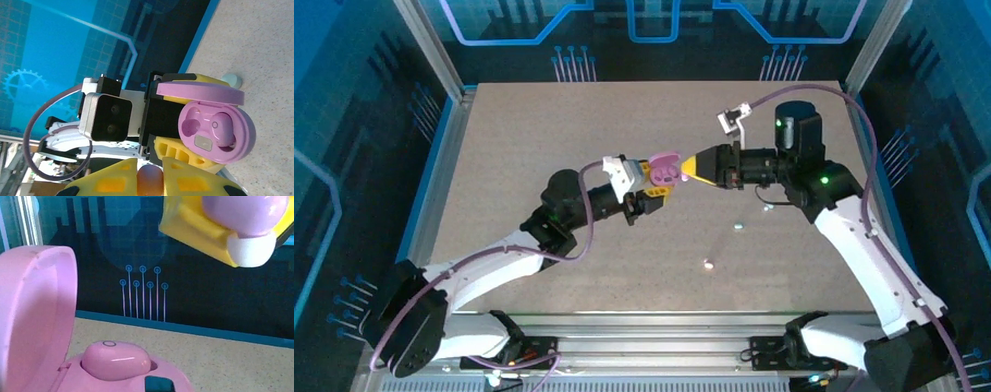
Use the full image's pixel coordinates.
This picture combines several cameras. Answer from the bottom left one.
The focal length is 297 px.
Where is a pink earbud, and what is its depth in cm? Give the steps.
Pixel: (114, 360)
Endpoints: (81, 358), (151, 364)
Apparent span = √((151 − 81)² + (364 − 358)²) = 70 px
Physical span ≈ 2.1 cm
Depth = focal length × physical span ÷ apparent span = 297 × 2.1 ÷ 70 = 8.9 cm
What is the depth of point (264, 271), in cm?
60.4
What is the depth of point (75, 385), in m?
0.077
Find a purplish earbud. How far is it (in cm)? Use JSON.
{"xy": [244, 200], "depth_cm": 6.9}
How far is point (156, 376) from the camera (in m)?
0.085
